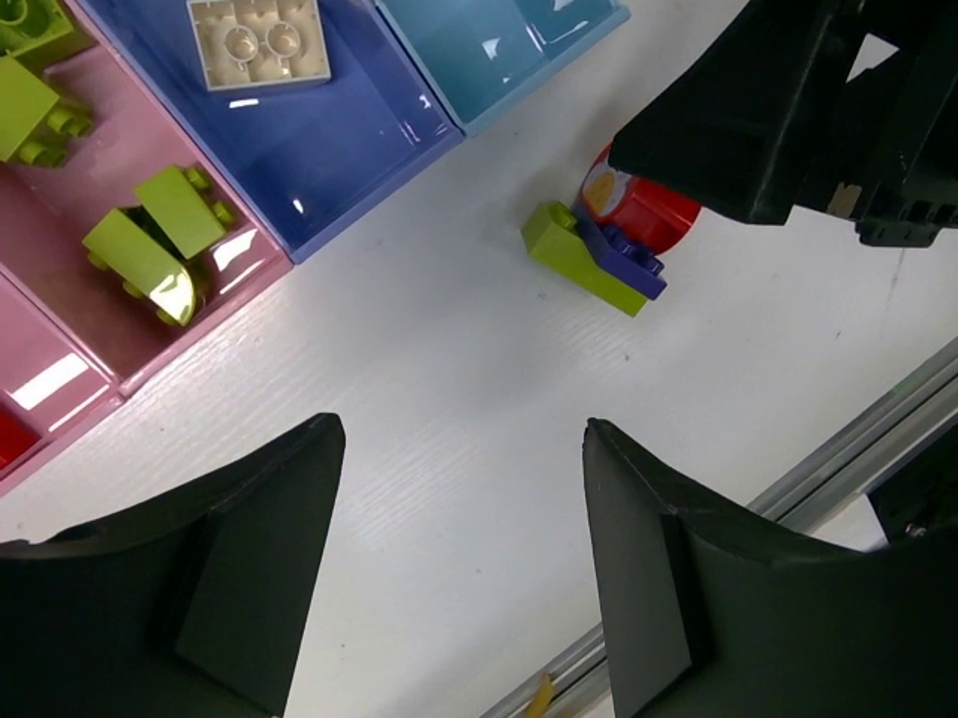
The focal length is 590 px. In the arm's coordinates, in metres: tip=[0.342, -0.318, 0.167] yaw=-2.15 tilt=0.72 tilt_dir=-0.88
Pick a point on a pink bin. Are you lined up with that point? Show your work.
Pink bin: pixel (45, 225)
Going straight down, the gripper lands at: (393, 337)
Error right in the picture: about -0.136 m
Error up in the picture: about 0.053 m
Picture right, in the arm's axes = (cos(yaw), sin(yaw)) = (cos(-2.15), sin(-2.15)) = (-0.547, -0.837)
Picture up, in the arm's axes = (-sin(yaw), cos(yaw)) = (0.837, -0.547)
Move = error right * picture right + error up * picture up = -0.136 * (-0.547, -0.837) + 0.053 * (0.837, -0.547) = (0.119, 0.085) m
Goal = tip + move = (0.342, -0.318) + (0.119, 0.085) = (0.461, -0.233) m
Distance to move = sqrt(0.119^2 + 0.085^2) = 0.146 m
Lined up (within 0.02 m)? 0.146 >= 0.02, so no
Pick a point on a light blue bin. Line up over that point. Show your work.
Light blue bin: pixel (494, 45)
Going straight down, the gripper lands at: (393, 337)
Error right in the picture: about 0.048 m
Error up in the picture: about 0.135 m
Picture right, in the arm's axes = (cos(yaw), sin(yaw)) = (cos(-2.15), sin(-2.15)) = (-0.547, -0.837)
Picture up, in the arm's axes = (-sin(yaw), cos(yaw)) = (0.837, -0.547)
Move = error right * picture right + error up * picture up = 0.048 * (-0.547, -0.837) + 0.135 * (0.837, -0.547) = (0.087, -0.114) m
Goal = tip + move = (0.342, -0.318) + (0.087, -0.114) = (0.429, -0.432) m
Distance to move = sqrt(0.087^2 + (-0.114)^2) = 0.143 m
Already lined up (within 0.02 m)? 0.143 >= 0.02, so no
